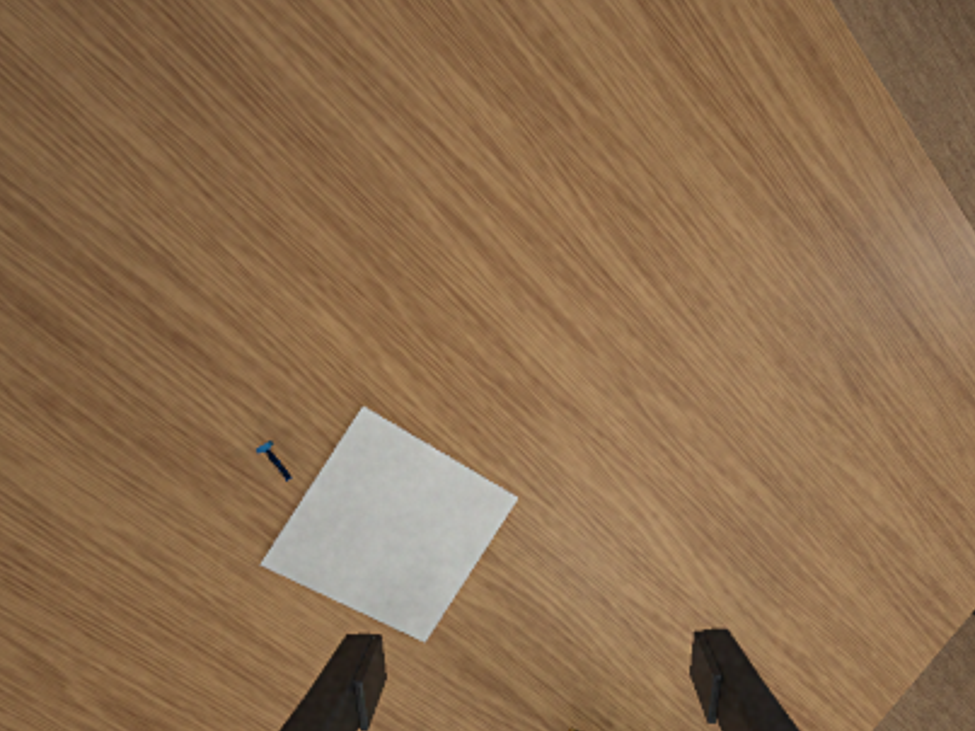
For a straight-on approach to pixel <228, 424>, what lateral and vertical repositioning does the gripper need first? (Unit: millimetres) Left 170 mm, then up 9 mm
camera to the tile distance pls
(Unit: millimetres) 306 mm
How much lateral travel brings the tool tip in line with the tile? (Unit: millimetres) Left 89 mm
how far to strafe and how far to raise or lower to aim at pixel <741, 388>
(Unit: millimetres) Right 139 mm, then up 12 mm
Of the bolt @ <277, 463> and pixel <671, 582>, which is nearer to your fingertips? The bolt @ <277, 463>
